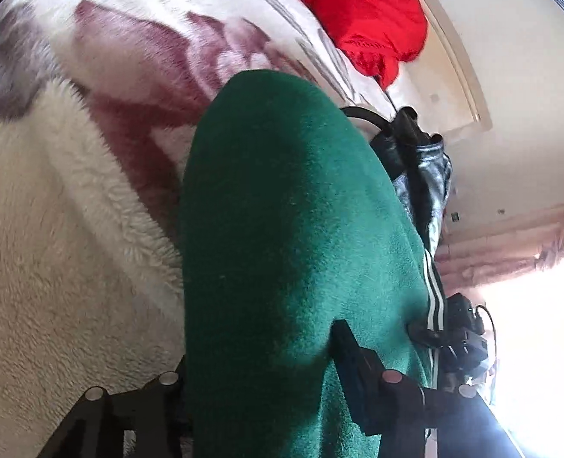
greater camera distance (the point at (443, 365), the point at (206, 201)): The point at (443, 365).
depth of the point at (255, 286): 3.6 inches.
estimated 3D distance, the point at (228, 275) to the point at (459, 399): 3.7 inches.
